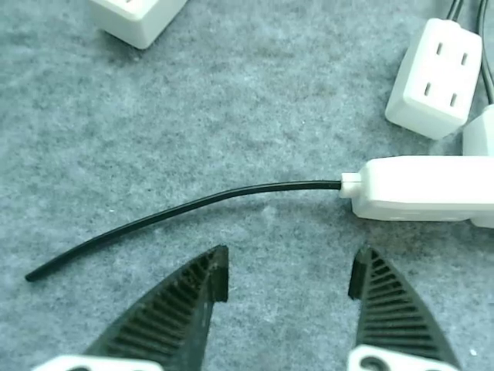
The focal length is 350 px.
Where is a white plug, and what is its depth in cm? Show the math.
Position in the image: (429, 103)
Opposite edges: (420, 132), (456, 22)
Size in pixels = √((456 - 420)² + (132 - 22)²) = 116 px
Real size ≈ 5.3 cm
Distance from the camera = focal length · real size / size in pixels = 350 · 5.3 / 116 = 16.0 cm
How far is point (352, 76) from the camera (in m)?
0.170
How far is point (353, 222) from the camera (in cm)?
15.2
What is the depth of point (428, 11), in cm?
18.2
